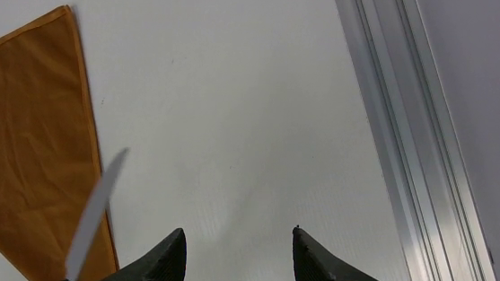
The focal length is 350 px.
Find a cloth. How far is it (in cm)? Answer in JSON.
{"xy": [30, 164], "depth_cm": 46.7}
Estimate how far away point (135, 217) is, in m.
0.41
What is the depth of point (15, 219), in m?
0.48
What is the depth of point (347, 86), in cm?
32.6
